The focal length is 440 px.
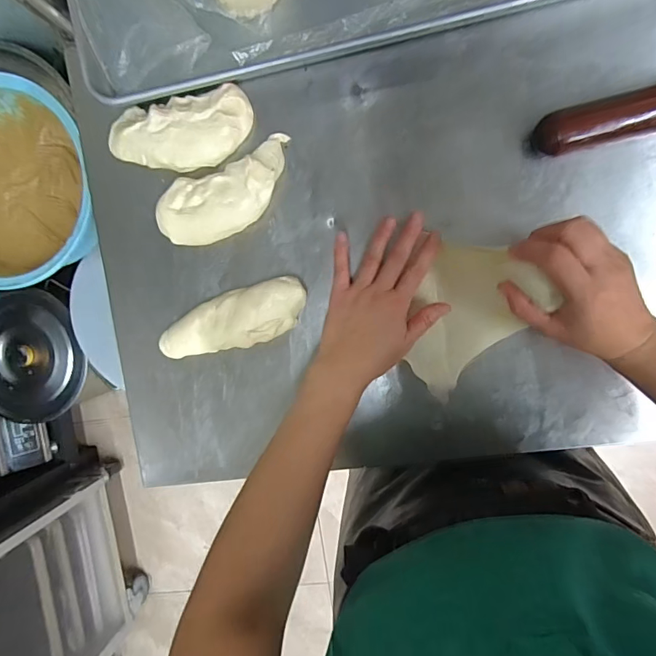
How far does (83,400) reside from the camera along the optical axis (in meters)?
1.439

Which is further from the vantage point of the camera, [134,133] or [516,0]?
[134,133]

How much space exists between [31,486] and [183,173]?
120.0 centimetres

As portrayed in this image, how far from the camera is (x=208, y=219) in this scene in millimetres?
448

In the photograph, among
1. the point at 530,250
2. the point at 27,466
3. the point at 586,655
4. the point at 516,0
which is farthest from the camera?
the point at 27,466

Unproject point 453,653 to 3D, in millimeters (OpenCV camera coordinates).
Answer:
(58, 150, 201)

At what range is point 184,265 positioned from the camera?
481 mm

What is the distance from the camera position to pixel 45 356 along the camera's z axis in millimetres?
1056

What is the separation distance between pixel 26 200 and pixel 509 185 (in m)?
0.887

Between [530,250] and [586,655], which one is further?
[530,250]

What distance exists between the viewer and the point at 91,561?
1.283m

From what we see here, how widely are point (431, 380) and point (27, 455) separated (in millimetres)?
1288

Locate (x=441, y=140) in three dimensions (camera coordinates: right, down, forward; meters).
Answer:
(0.113, -0.186, 0.435)

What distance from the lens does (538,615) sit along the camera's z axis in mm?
210

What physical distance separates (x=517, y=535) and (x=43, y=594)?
1.301 meters

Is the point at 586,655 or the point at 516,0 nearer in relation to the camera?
the point at 586,655

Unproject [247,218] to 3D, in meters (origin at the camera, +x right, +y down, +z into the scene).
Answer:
(-0.083, -0.113, 0.454)

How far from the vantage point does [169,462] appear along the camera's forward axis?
0.512m

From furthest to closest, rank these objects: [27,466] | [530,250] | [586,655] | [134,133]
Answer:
1. [27,466]
2. [134,133]
3. [530,250]
4. [586,655]

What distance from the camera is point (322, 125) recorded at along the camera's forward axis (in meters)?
0.449

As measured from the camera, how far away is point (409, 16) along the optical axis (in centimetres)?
41.0

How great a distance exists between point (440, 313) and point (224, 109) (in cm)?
29.6

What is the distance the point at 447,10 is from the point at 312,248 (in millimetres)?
253
